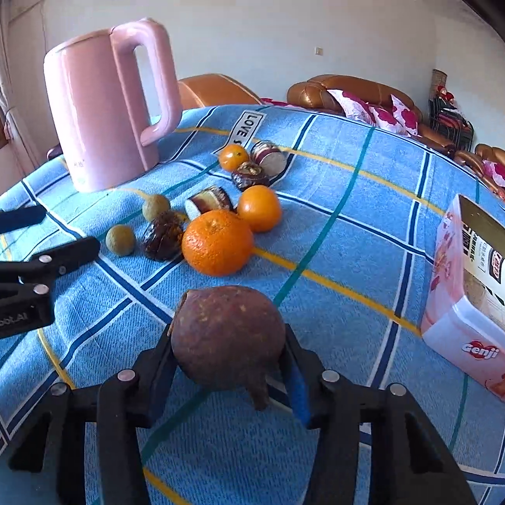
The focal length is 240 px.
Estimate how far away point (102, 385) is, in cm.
6.5
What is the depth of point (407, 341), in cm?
11.4
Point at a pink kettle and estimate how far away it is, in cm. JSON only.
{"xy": [107, 137], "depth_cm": 23.2}
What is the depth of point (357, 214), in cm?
19.9
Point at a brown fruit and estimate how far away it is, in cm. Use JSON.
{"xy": [228, 332], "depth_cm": 8.4}
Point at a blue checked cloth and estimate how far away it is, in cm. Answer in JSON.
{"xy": [345, 265], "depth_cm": 15.9}
